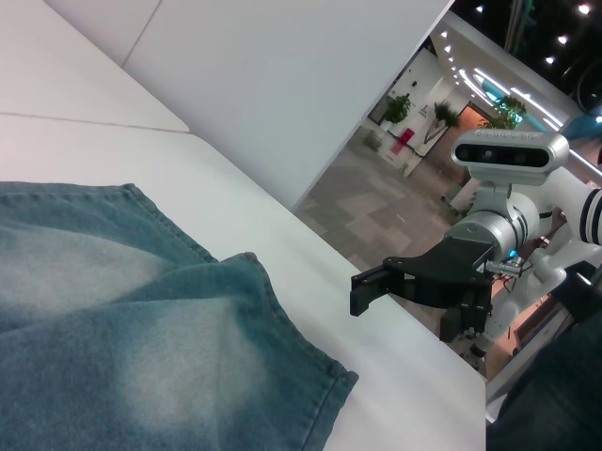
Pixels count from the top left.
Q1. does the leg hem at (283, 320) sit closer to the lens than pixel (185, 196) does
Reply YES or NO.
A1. YES

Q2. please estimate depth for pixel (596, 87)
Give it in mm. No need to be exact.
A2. 5243

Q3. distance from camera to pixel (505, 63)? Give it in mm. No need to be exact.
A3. 5461

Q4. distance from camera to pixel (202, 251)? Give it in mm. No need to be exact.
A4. 567

